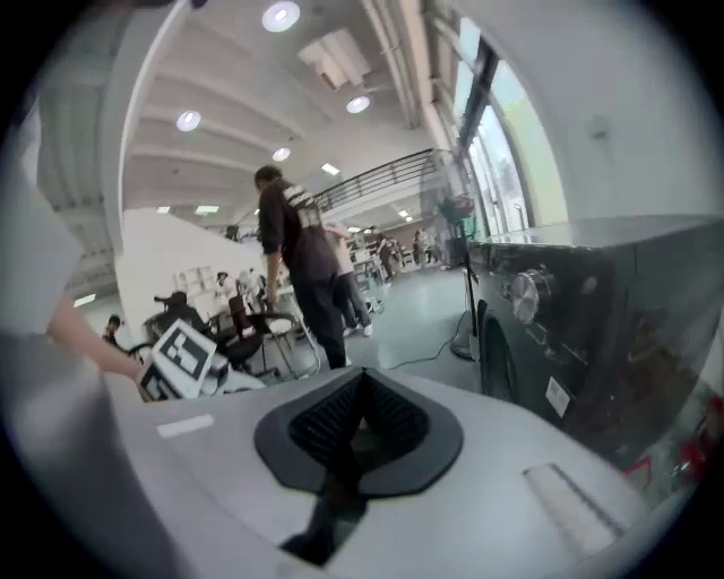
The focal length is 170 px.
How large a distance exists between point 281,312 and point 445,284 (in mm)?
2596

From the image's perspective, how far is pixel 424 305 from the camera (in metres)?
2.249

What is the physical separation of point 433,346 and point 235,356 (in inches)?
64.87

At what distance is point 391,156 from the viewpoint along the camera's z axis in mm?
4086

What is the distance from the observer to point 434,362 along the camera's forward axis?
117.2 cm

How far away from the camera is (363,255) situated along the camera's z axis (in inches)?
168.33

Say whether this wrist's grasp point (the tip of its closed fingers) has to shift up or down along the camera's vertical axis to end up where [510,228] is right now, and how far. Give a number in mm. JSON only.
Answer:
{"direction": "up", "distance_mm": 829}

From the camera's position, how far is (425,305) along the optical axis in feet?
7.334

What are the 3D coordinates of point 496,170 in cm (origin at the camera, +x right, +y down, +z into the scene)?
(181.1, -159.0, 174.5)

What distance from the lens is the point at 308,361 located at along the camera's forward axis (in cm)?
164.1

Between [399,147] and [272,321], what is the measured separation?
5.213 m

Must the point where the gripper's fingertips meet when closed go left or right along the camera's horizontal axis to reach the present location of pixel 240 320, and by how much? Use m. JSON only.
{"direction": "left", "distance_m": 1.245}

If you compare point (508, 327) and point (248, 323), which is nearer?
point (508, 327)

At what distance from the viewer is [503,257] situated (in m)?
0.216

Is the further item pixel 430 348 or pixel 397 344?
pixel 397 344

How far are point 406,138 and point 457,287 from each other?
4382 millimetres

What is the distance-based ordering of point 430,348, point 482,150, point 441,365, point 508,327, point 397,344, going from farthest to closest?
point 482,150, point 397,344, point 430,348, point 441,365, point 508,327

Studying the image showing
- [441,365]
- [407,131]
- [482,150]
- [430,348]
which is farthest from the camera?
[407,131]

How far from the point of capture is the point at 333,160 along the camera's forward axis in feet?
13.601

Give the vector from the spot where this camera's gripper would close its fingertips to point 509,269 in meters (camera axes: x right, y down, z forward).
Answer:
(0.216, -0.075, 0.097)

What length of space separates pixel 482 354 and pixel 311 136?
18.901 ft

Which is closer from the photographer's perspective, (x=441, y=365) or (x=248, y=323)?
(x=441, y=365)

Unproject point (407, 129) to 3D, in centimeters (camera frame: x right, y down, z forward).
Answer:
(121.1, -439.0, 374.9)

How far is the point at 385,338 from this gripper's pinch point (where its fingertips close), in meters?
1.746

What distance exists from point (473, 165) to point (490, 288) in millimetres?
3449

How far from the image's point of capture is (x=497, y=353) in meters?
0.506

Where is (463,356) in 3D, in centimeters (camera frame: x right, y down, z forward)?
(71.1, 51.8, 108.5)
